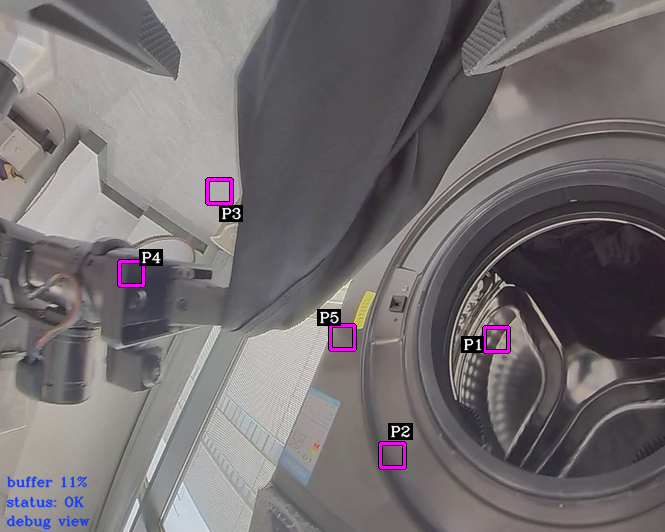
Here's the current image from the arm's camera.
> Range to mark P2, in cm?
About 28.2 cm
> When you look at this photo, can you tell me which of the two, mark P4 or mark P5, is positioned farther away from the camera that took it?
Mark P5
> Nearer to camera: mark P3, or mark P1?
Mark P1
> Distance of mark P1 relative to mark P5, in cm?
About 34.9 cm
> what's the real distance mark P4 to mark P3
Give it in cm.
About 139.2 cm
